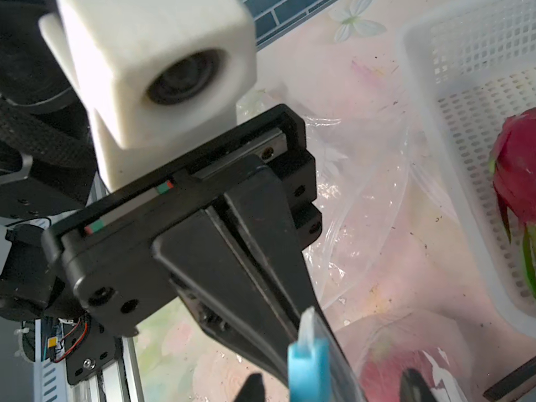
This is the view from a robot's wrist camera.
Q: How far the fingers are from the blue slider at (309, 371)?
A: Roughly 0.009 metres
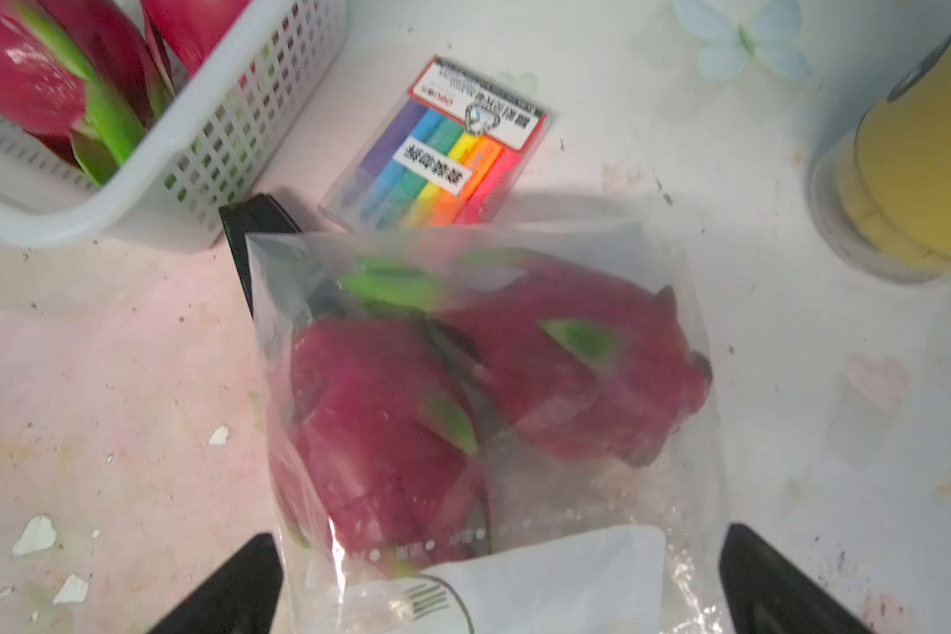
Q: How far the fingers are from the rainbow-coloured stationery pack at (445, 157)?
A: Roughly 0.248 metres
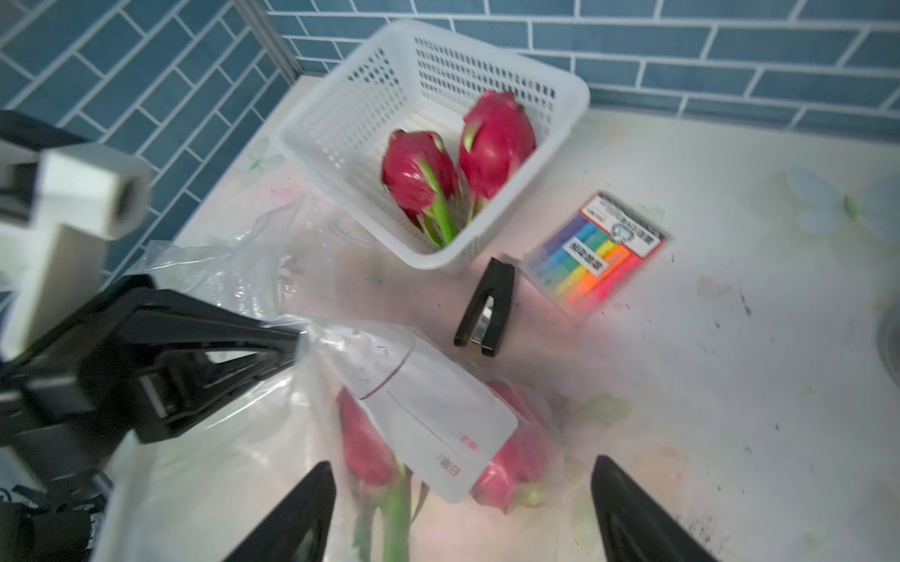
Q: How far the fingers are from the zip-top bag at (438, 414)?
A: Roughly 0.096 metres
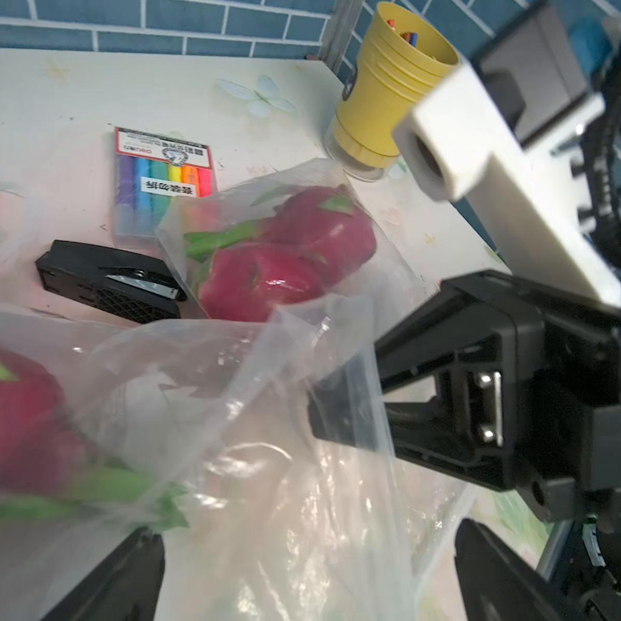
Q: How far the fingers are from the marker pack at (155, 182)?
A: Roughly 0.330 metres
